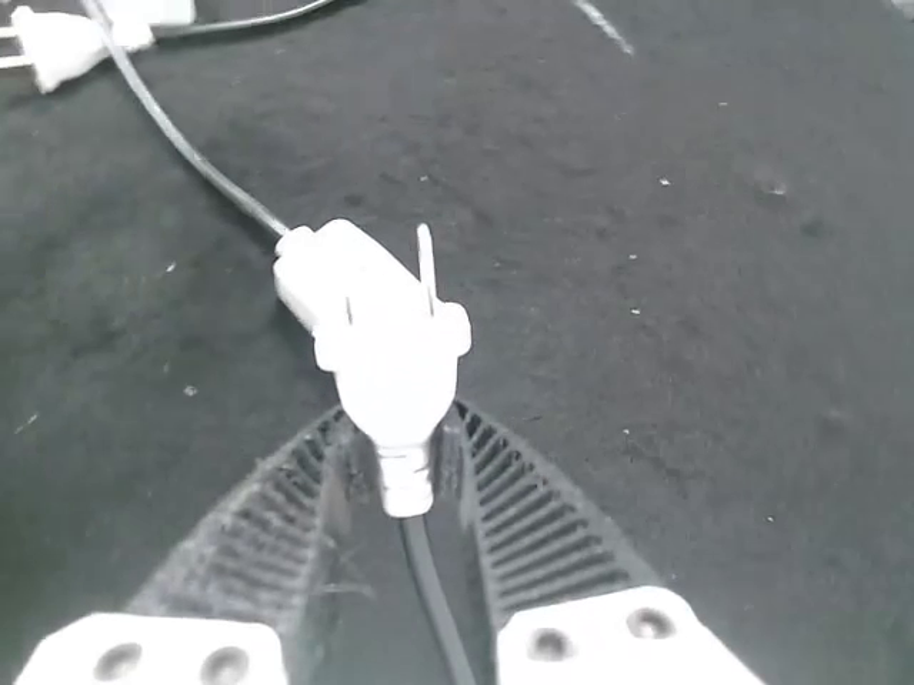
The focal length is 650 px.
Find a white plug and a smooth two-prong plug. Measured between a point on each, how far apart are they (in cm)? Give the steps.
White plug: at (392, 343), depth ≈ 11.4 cm
Smooth two-prong plug: at (62, 46), depth ≈ 20.7 cm
Offset in the image plane ≈ 14.7 cm
Depth offset = 20.7 - 11.4 = 9.3 cm
Distance = √(offset in the image plane² + depth offset²) = √(14.7² + 9.3²) = 17.4 cm
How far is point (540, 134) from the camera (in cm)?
25.5
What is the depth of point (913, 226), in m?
0.29
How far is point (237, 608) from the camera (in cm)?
7.9
